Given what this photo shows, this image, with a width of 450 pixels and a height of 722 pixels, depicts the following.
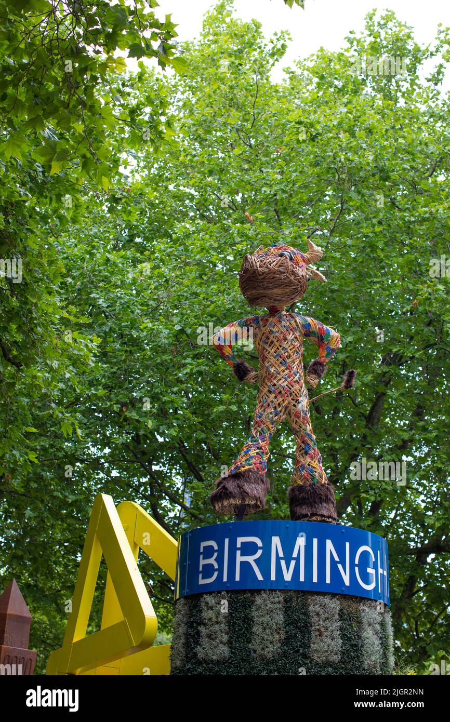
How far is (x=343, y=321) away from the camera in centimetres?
2527

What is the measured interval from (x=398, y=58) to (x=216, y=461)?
11.9 meters

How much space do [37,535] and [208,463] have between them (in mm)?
3498

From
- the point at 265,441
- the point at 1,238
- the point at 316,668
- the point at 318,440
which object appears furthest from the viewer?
the point at 318,440

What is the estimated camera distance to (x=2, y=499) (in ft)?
79.7

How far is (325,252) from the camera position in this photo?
2584 cm

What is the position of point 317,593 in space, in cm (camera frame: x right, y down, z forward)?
(67, 170, 1116)

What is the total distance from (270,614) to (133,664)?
12.1 ft

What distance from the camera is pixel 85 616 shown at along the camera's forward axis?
13.1 metres

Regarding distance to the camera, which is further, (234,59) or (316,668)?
(234,59)

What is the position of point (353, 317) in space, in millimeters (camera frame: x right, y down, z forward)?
(2122, -728, 25359)

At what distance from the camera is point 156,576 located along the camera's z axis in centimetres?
2608

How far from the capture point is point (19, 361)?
57.8ft

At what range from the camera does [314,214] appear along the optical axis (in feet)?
90.8

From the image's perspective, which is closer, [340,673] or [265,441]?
[340,673]

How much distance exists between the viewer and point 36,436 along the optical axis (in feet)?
79.5

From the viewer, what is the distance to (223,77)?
32.2 metres

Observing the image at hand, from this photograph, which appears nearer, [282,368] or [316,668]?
[316,668]

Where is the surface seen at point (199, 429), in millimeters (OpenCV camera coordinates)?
(-417, 1140, 25344)

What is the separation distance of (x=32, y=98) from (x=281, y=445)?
13.9m

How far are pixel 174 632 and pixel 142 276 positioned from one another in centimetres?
1469

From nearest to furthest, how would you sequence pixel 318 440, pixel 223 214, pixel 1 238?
1. pixel 1 238
2. pixel 318 440
3. pixel 223 214

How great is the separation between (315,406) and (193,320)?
2.84 metres
